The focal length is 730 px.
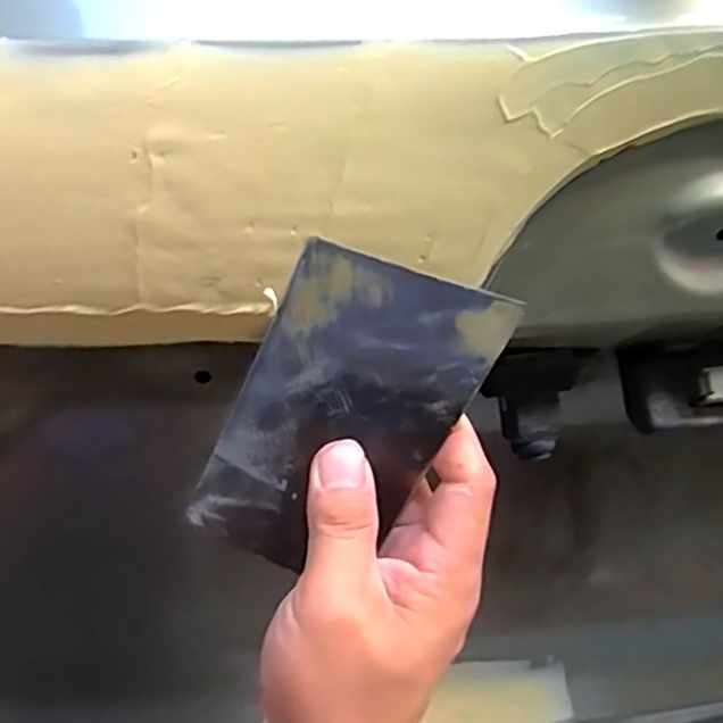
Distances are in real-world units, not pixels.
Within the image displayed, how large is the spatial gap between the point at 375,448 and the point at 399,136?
10.9cm

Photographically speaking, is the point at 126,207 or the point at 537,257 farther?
the point at 537,257

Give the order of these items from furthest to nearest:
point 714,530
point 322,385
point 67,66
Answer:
point 714,530
point 322,385
point 67,66

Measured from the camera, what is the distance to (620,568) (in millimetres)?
418

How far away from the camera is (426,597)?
24.1 cm

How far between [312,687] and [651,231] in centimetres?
19.9

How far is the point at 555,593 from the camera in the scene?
414mm

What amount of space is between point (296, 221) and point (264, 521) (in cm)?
11.9

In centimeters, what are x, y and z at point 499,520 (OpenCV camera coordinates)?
(7.3, 8.3, 38.3)

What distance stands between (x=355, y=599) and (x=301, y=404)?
7.1 centimetres

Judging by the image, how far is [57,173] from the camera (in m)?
0.234

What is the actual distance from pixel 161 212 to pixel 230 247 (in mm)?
24

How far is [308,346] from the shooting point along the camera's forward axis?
0.257 metres

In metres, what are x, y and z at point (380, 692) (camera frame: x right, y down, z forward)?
(0.006, 0.105, 0.232)

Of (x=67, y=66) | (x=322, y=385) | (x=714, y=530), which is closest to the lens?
(x=67, y=66)

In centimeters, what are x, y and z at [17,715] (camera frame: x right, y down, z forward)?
(-20.3, 20.9, 43.1)

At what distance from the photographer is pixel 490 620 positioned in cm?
41.2

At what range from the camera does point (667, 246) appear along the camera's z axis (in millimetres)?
273

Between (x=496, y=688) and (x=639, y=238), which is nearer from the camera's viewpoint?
(x=639, y=238)

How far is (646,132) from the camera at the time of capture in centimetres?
25.0

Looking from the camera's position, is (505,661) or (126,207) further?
(505,661)

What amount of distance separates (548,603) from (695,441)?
12.3 centimetres

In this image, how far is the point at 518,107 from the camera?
0.237m
